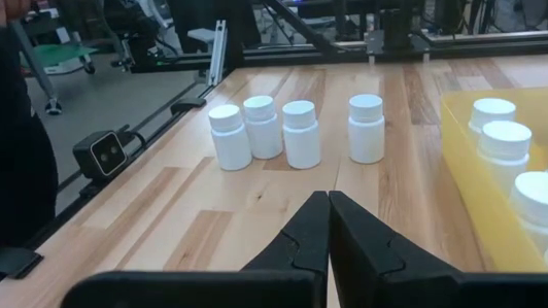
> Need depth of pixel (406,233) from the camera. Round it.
approximately 28 cm
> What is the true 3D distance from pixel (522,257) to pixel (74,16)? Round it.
approximately 435 cm
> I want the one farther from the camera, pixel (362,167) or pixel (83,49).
pixel (83,49)
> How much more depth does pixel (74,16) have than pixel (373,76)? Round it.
approximately 299 cm
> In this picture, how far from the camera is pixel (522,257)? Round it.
approximately 18 cm
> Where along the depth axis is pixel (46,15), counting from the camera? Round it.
approximately 332 cm
